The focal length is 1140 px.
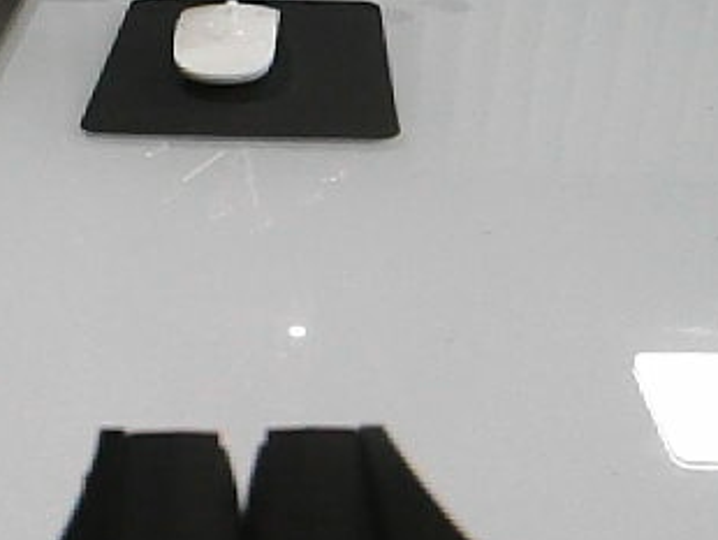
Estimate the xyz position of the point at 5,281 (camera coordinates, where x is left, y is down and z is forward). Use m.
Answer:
(0.141, 0.005, 0.446)

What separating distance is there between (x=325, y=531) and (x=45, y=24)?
2.126 feet

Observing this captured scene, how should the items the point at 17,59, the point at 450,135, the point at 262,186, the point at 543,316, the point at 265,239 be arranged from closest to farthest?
the point at 543,316
the point at 265,239
the point at 262,186
the point at 450,135
the point at 17,59

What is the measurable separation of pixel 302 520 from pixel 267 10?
0.584 meters

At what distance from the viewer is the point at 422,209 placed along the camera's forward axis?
1.689 ft

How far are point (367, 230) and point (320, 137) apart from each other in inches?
3.57

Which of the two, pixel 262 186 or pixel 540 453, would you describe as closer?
pixel 540 453

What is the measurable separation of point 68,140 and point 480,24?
29.1 centimetres

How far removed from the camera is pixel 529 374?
41.7 cm

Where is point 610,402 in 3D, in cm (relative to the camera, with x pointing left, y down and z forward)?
(-8.5, 4.5, 40.6)

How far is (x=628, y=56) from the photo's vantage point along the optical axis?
683 mm

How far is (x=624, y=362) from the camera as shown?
0.427m

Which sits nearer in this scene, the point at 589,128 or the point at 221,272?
the point at 221,272

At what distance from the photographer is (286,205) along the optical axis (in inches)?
20.15

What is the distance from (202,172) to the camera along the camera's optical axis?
534mm

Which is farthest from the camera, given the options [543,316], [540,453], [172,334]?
[543,316]

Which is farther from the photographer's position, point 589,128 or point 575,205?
point 589,128

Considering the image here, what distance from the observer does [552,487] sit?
36.8 centimetres

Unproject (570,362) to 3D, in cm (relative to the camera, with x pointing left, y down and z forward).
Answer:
(-7.5, 3.3, 42.4)

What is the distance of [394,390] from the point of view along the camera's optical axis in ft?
1.326

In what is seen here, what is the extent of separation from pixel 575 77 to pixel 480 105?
0.238 ft

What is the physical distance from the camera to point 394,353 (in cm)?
42.3

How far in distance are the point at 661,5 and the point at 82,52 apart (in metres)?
0.374
